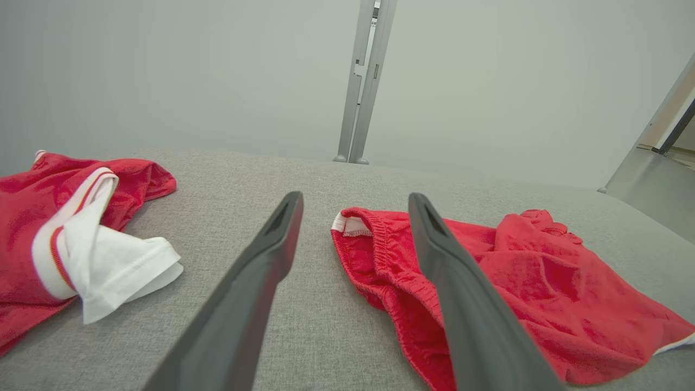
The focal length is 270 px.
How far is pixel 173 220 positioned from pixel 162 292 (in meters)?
0.087

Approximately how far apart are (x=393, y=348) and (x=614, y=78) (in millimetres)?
1034

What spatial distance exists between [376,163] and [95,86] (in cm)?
74.6

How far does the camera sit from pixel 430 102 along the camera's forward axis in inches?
28.66

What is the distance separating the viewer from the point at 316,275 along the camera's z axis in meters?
0.233

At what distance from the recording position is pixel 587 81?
0.740m

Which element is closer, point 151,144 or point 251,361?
point 251,361

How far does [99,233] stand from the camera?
0.566ft

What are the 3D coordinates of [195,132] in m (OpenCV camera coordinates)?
(-0.404, -0.142, 0.700)

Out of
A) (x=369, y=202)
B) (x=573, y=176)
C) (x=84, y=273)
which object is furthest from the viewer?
(x=573, y=176)

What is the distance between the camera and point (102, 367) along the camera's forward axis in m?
0.153

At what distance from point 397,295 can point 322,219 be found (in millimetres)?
130

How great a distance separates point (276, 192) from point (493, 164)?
2.542 feet

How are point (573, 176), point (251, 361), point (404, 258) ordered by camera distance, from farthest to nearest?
1. point (573, 176)
2. point (404, 258)
3. point (251, 361)

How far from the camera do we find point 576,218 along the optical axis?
41.1cm

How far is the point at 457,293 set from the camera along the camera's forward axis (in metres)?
0.067

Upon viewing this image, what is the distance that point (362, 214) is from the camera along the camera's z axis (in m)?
0.251

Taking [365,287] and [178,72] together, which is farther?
[178,72]

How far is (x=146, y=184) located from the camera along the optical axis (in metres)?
0.270

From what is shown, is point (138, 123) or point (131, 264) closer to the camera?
point (131, 264)

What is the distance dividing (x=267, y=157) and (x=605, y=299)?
0.439 m

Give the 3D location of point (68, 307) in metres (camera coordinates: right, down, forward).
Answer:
(-0.199, 0.087, 0.176)

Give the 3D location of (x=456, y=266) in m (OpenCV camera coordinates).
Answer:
(0.030, 0.022, 0.072)
